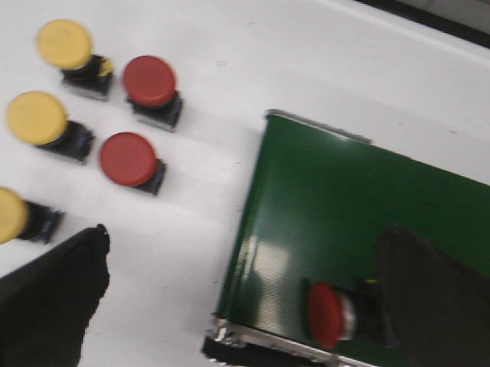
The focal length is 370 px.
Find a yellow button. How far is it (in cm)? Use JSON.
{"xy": [14, 209], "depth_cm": 23.8}
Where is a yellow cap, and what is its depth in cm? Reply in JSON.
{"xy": [63, 40], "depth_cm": 26.4}
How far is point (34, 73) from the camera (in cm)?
33.0
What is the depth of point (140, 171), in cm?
25.1
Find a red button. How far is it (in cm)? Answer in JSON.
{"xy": [126, 157], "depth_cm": 25.2}
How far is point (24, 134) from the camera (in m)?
0.247
